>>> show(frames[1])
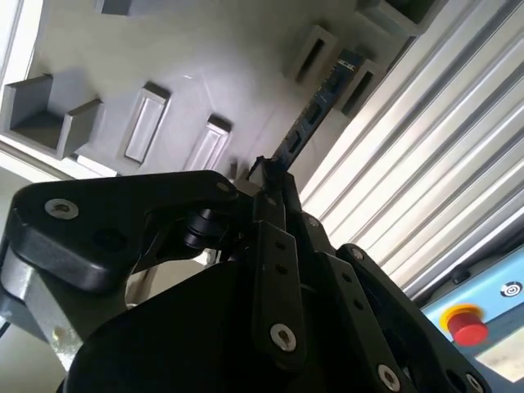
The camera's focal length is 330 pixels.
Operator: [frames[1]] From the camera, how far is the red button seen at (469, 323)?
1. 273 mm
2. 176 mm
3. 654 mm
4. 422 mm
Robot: 1
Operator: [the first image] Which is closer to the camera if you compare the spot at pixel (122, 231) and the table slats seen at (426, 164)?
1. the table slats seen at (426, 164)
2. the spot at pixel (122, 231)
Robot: 2
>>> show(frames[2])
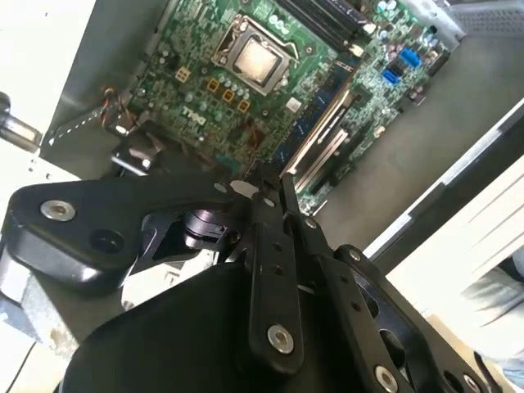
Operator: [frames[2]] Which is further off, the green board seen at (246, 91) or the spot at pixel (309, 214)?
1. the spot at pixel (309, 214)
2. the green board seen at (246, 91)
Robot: 1
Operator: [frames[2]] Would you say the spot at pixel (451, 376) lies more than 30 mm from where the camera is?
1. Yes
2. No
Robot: 1
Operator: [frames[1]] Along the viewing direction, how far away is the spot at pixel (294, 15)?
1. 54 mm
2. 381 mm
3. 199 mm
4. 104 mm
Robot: 3
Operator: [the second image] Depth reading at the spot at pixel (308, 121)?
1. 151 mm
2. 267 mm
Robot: 1
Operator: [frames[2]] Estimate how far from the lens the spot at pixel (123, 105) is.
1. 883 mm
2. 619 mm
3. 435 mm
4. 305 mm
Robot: 4
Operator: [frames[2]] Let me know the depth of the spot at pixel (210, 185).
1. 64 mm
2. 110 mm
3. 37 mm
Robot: 2
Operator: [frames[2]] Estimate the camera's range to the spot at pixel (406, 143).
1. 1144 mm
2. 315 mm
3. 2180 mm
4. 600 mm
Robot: 2
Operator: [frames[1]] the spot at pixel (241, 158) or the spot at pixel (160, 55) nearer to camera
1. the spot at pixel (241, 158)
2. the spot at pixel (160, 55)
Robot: 2
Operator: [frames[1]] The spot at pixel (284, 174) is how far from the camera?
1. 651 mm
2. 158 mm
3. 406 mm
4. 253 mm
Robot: 2
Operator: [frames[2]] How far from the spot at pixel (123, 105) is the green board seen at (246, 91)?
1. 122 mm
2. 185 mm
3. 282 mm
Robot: 1
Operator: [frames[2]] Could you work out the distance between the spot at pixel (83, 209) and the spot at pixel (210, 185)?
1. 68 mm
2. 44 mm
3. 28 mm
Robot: 2
